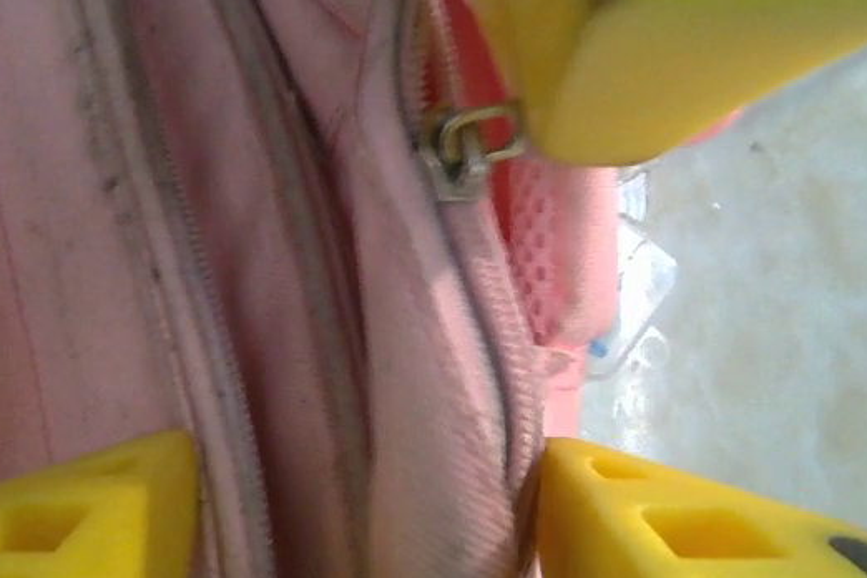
To bring the zip slider seen at column 455, row 151 to the backpack seen at column 166, row 160, should the robot move it toward the left or the right side of the image?
=> Left
gripper goes 7 centimeters forward, fingertips past the backpack seen at column 166, row 160?
=> Yes
